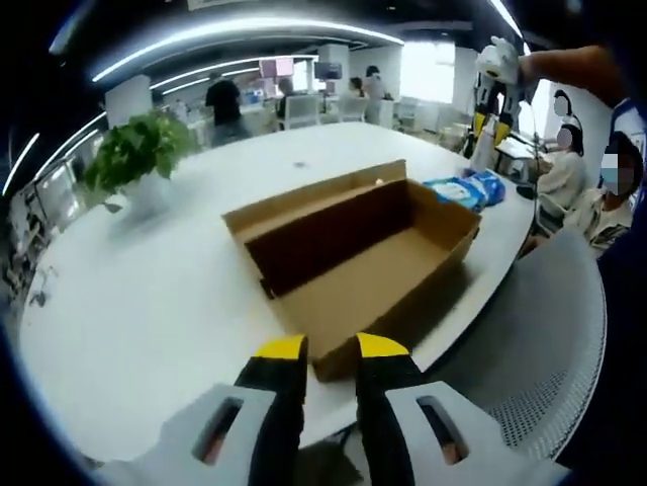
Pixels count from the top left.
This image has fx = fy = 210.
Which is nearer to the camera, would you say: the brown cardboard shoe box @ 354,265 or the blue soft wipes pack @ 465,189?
the brown cardboard shoe box
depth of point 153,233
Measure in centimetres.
roughly 39.3 centimetres
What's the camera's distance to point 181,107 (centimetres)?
roughly 349.6 centimetres
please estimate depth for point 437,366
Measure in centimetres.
roughly 19.7 centimetres
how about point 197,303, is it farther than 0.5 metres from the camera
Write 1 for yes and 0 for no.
0
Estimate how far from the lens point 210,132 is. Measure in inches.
roughly 91.1 inches
